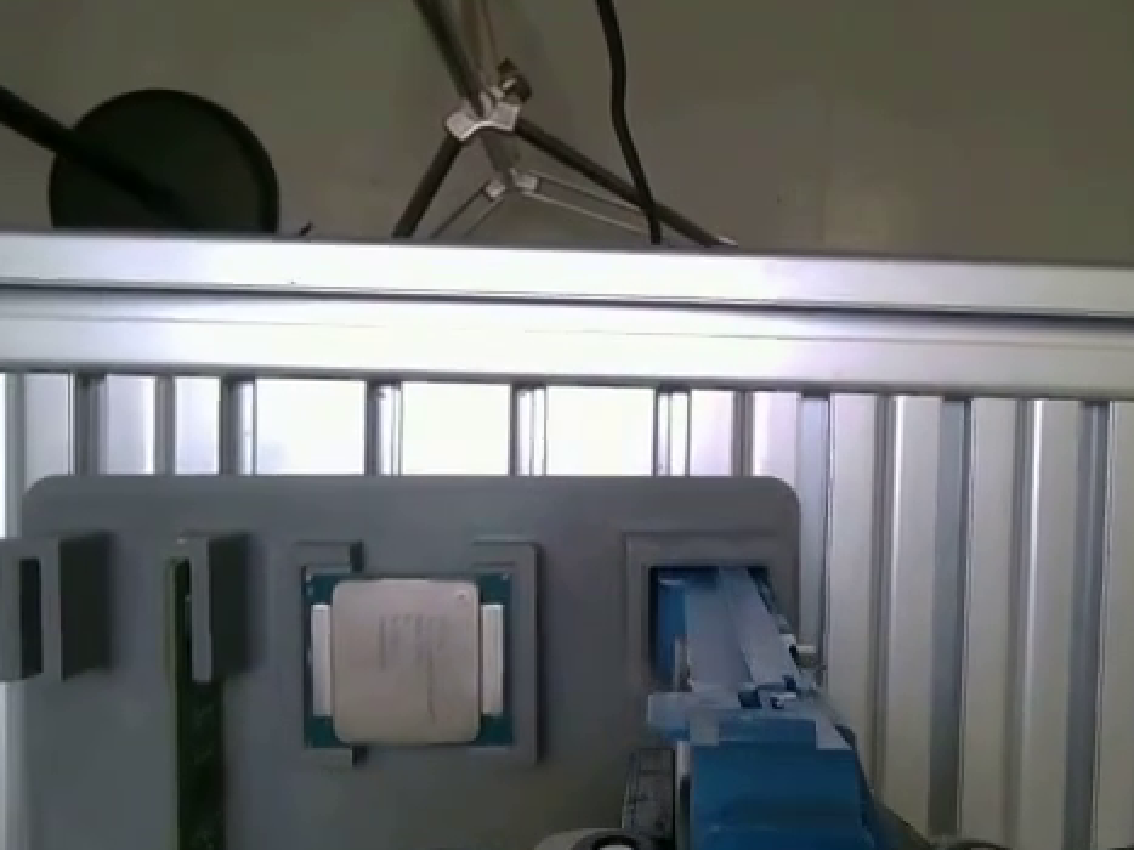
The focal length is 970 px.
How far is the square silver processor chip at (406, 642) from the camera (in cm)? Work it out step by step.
Actual span ≈ 4.1 cm
Edges: (406, 579), (406, 744)
Span in pixels = 744 - 579 = 165 px
Distance = focal length * actual span / span in pixels = 970 * 4.1 / 165 = 24.1 cm
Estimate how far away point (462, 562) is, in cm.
24.7
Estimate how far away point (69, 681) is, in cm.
24.7
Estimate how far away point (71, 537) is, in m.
0.243
